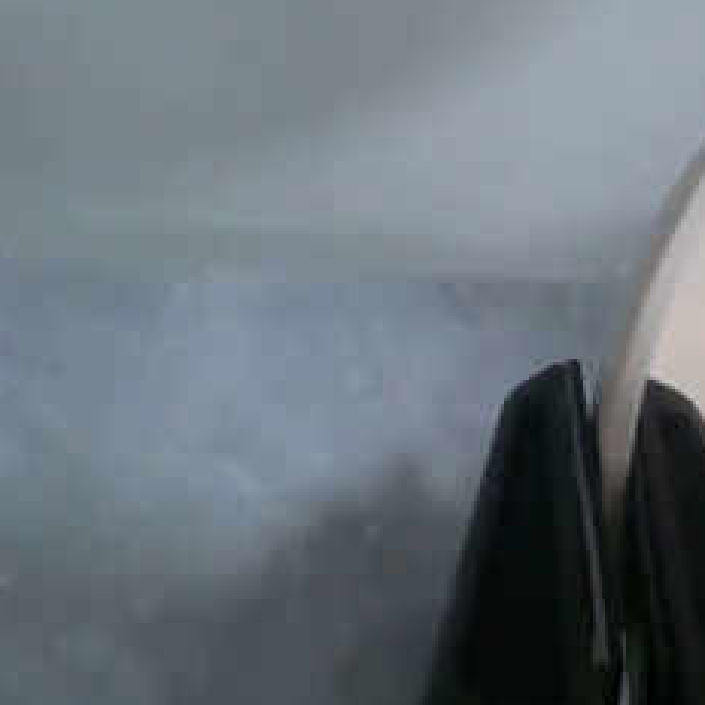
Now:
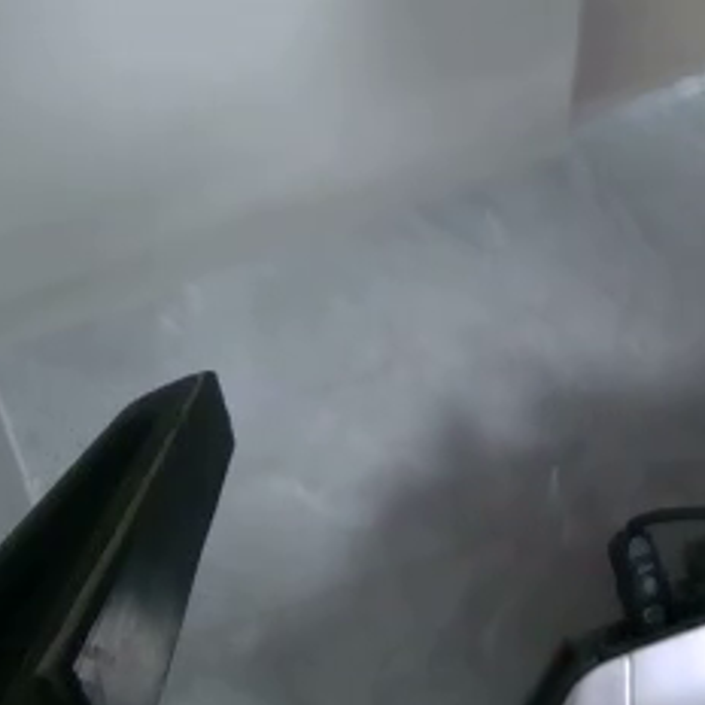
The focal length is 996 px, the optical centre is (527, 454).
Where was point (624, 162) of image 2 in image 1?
[610, 302]
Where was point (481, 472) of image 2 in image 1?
[413, 514]
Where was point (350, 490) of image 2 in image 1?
[295, 494]
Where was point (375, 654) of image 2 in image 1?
[263, 648]
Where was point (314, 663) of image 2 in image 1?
[203, 641]
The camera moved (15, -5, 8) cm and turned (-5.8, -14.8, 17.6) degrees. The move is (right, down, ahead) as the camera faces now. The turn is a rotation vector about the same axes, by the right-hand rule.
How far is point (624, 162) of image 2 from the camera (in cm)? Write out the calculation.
In image 1: (610, 302)
Lens distortion: small
Without the rotation = (610, 302) rotated by (5.8, 14.8, -17.6) degrees = (810, 127)
Disparity in x = 810 − 624 = 186 px
Pixels from centre = 810 − 527 = 283 px
Depth = (focal length × move right − pixels from centre × move ahead) / disparity = (996 × 15 − 283 × 8) / 186 = (14940 − 2264) / 186 = 12676 / 186 = 68.2 cm
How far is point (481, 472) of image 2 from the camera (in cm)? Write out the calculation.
In image 1: (413, 514)
Lens distortion: small
Without the rotation = (413, 514) rotated by (5.8, 14.8, -17.6) degrees = (676, 406)
Disparity in x = 676 − 481 = 195 px
Pixels from centre = 676 − 527 = 149 px
Depth = (focal length × move right − pixels from centre × move ahead) / disparity = (996 × 15 − 149 × 8) / 195 = (14940 − 1192) / 195 = 13748 / 195 = 70.5 cm
